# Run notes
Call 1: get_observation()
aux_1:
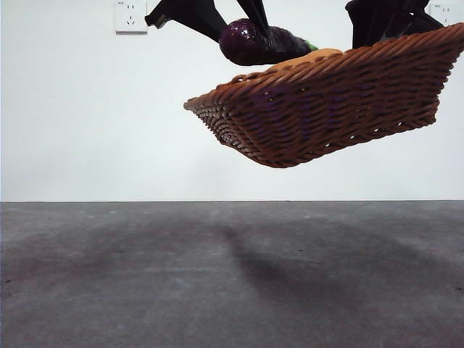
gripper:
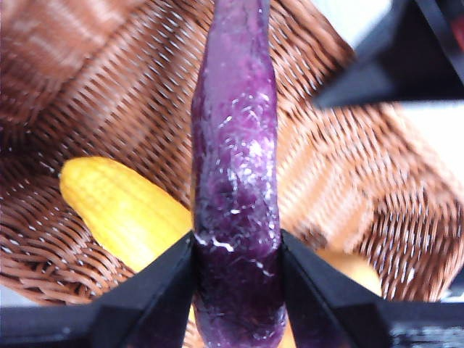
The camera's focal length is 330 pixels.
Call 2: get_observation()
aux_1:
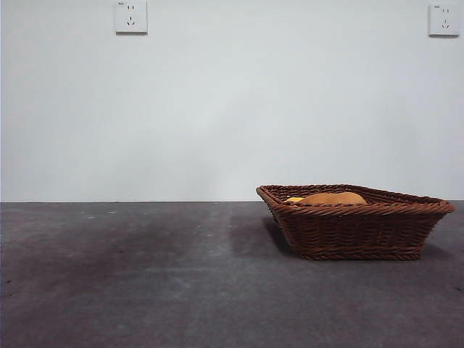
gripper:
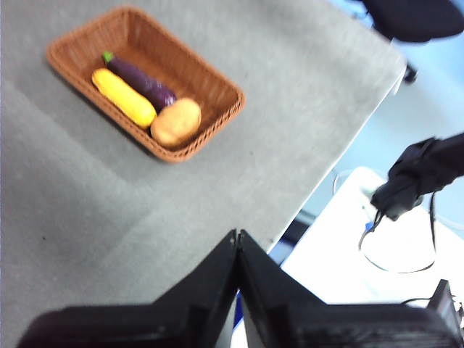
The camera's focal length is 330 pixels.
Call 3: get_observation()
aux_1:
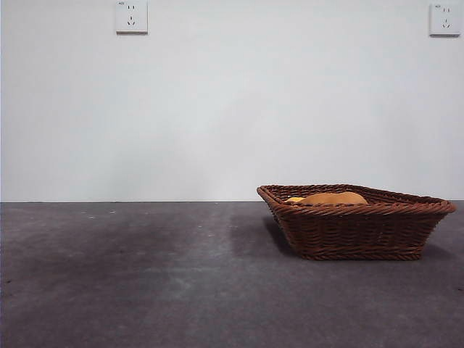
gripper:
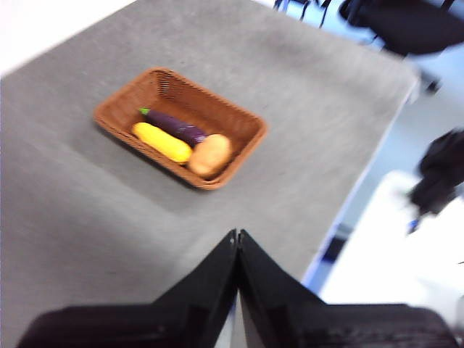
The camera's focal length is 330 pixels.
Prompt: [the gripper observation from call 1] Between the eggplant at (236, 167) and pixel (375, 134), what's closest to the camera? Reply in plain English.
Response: That would be the eggplant at (236, 167).

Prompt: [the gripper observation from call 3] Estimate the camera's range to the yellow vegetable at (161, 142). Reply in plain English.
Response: I'd say 601 millimeters.

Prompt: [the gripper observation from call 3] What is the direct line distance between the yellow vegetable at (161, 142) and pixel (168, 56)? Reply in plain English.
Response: Around 334 millimeters, point to point.

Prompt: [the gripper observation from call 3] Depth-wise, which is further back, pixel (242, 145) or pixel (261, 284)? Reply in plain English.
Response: Pixel (242, 145) is deeper.

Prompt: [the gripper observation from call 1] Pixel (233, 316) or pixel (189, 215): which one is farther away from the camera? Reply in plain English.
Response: Looks like pixel (189, 215).

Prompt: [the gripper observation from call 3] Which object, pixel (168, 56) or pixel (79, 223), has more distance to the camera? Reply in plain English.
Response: Pixel (168, 56) is farther.

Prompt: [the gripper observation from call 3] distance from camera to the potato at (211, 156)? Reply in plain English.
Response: Depth: 579 millimeters.

